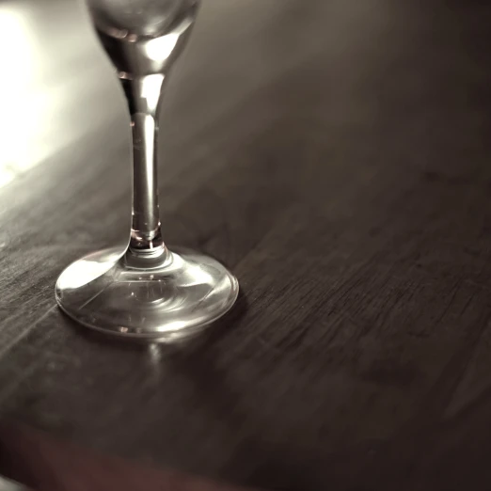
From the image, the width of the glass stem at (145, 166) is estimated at 0.8 cm.
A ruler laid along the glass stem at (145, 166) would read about 6.7 cm.
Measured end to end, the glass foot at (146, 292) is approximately 6.5 cm.
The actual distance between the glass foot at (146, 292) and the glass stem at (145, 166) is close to 4.5 cm.
